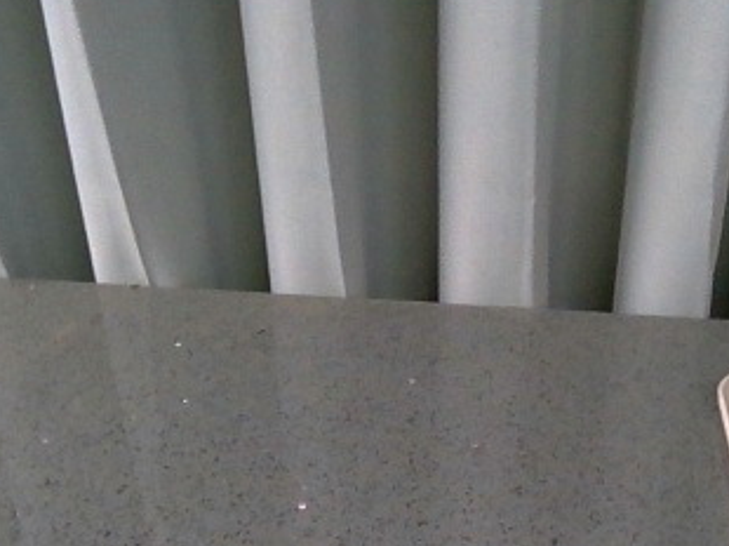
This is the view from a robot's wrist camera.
Measured in 3D, the distance from the point at 290,302 to the point at 683,443 is 12.2 inches.
Measured in 3D, the distance from the point at 626,375 to the point at 320,250 is 9.4 inches.
Measured in 3D, the distance from the point at 661,121 to the point at 419,413 is 9.9 inches.
